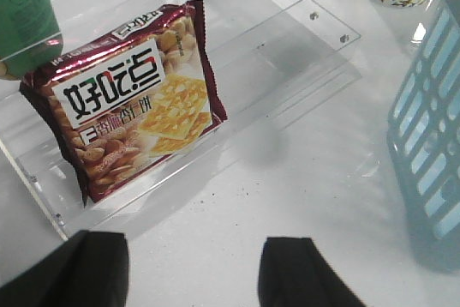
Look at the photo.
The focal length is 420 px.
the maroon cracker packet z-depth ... 30.8 centimetres
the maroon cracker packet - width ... 13.3 centimetres
